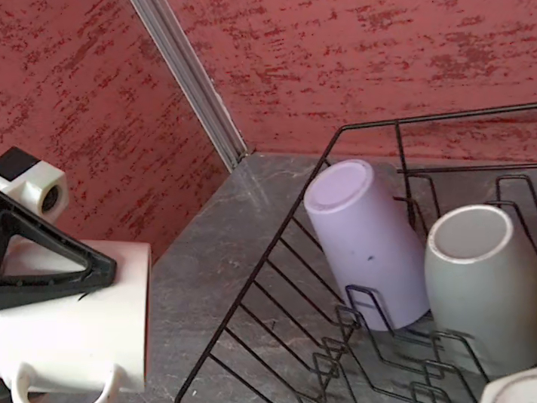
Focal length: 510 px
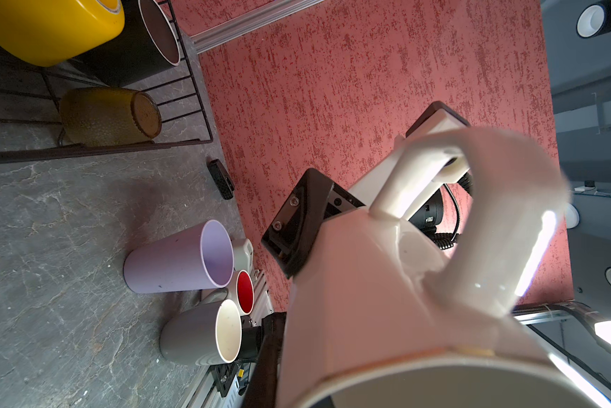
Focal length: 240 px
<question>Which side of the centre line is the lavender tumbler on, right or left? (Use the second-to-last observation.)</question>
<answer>right</answer>
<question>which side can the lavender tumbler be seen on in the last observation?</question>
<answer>left</answer>
